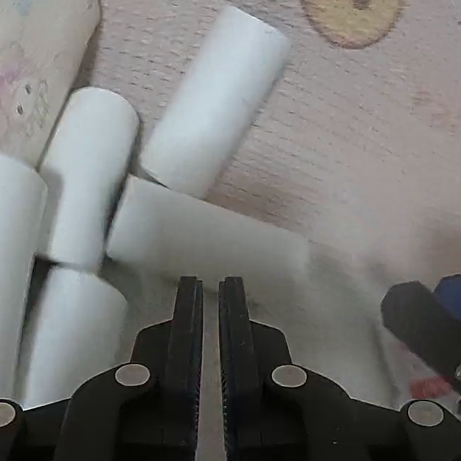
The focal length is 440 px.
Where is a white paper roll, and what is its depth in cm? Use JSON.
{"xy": [235, 68], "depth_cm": 21.1}
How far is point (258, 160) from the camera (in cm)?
26.7
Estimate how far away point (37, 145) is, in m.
0.197
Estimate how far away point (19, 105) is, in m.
0.186
